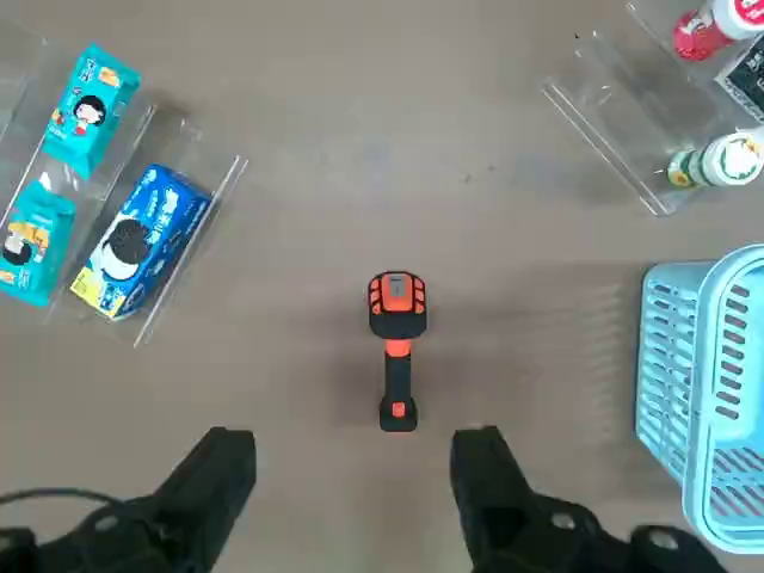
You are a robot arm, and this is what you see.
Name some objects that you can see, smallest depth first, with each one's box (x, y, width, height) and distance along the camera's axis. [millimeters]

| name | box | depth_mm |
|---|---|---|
| blue cookie box | [43, 44, 98, 135] | 454 |
| light blue plastic basket | [636, 245, 128, 309] | 459 |
| red bottle white cap | [673, 0, 91, 61] | 460 |
| white green bottle | [667, 131, 97, 58] | 481 |
| blue cookie box | [70, 164, 140, 155] | 512 |
| orange black power drill | [368, 271, 59, 161] | 546 |
| clear plastic tray | [542, 5, 195, 210] | 580 |
| clear plastic tray | [48, 109, 200, 237] | 584 |

